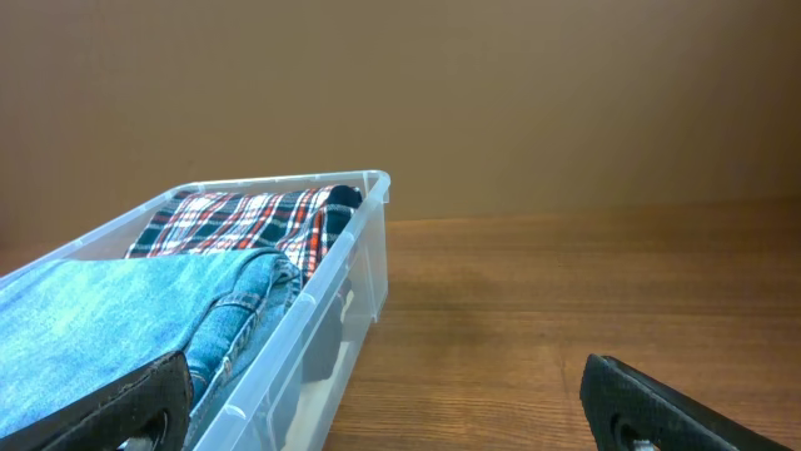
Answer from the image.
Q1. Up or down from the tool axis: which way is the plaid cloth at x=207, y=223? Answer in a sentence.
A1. In the gripper frame, pointing straight at the plaid cloth at x=207, y=223 requires the gripper to move down.

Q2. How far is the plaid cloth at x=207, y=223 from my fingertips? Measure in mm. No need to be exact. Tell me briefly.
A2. Close to 360 millimeters.

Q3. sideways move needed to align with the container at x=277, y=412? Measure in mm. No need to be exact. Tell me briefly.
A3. For the container at x=277, y=412: 61 millimeters to the left.

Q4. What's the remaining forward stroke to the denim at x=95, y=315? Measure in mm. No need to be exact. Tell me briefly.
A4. 139 millimeters.

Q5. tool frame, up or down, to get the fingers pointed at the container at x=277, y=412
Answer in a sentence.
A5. For pointing at the container at x=277, y=412, the required vertical shift in gripper coordinates is down.

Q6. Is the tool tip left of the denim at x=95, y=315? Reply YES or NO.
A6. NO

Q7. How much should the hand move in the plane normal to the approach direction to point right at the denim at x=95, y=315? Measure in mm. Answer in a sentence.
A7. Aligning the claw with the denim at x=95, y=315 in the gripper frame takes 196 millimeters to the left and 91 millimeters down.

